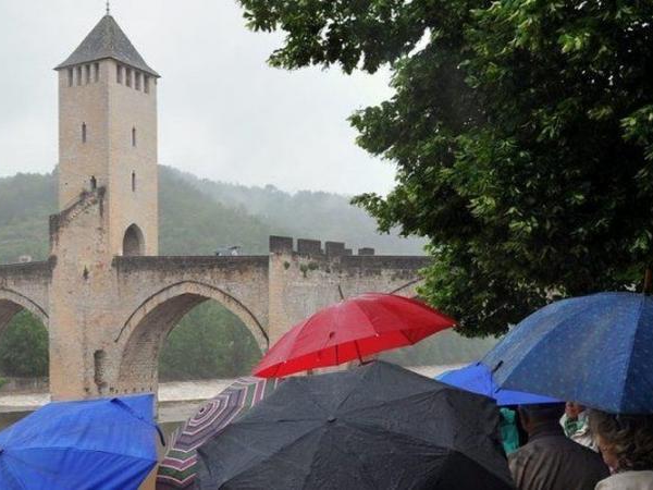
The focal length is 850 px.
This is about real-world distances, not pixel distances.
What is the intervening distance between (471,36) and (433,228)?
1927 mm

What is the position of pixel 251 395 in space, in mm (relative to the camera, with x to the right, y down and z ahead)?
(-449, 908, 5086)

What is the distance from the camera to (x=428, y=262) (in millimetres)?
20101

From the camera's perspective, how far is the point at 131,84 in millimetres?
27444

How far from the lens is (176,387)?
40.9 metres

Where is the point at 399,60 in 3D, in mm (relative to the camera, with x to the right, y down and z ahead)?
(690, -1733, 7948)

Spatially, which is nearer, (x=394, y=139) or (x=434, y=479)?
(x=434, y=479)

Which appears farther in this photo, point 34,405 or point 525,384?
point 34,405

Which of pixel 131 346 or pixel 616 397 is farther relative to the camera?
pixel 131 346

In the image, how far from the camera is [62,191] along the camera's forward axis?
26.9 metres

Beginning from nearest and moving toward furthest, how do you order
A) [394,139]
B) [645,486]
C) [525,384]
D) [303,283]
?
[645,486], [525,384], [394,139], [303,283]

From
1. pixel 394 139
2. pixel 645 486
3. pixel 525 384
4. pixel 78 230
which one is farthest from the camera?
pixel 78 230

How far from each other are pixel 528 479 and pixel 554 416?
1.11ft

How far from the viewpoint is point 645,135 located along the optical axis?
17.8 feet

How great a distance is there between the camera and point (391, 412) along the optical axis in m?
3.29

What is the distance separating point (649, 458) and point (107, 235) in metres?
24.0

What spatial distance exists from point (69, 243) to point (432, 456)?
23665 millimetres

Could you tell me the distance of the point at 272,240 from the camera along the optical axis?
2177 centimetres

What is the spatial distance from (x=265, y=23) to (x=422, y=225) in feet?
8.05

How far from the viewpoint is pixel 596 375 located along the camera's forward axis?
317 centimetres

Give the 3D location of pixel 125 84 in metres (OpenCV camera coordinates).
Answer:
(-6.47, -5.18, 27.19)

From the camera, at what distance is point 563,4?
220 inches

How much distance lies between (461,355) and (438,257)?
54192 mm
